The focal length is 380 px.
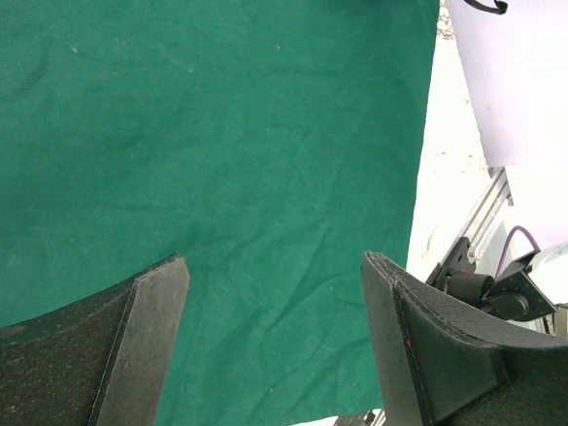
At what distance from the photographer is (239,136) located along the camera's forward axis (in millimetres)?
329

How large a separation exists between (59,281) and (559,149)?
0.76 meters

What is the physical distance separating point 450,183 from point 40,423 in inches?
24.22

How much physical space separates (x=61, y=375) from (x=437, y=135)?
1.915 feet

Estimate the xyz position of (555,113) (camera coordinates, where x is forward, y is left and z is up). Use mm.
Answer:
(613, -449, 165)

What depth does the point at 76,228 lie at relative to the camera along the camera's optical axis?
247 millimetres

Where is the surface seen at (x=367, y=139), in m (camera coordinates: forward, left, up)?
(0.446, -0.098, 0.087)

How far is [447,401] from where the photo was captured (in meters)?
0.07

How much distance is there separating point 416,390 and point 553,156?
0.74 metres

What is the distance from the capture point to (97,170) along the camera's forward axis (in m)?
0.26

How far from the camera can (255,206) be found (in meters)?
0.34

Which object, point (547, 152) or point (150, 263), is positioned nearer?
point (150, 263)

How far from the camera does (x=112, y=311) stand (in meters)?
0.09

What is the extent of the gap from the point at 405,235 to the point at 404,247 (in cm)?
1.7

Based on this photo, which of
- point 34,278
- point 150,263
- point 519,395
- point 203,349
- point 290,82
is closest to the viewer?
point 519,395

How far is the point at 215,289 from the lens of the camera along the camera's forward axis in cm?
31.5

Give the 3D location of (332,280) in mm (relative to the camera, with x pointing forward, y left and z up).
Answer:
(408, -52, -73)

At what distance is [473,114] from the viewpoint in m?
0.65

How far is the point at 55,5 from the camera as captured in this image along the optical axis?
0.782 ft

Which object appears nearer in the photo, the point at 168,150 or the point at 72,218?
the point at 72,218

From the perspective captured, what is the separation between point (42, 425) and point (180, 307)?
0.07m

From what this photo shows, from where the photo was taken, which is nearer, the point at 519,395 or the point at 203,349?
the point at 519,395

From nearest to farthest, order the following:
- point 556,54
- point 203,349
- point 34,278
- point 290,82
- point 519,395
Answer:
point 519,395
point 34,278
point 203,349
point 290,82
point 556,54
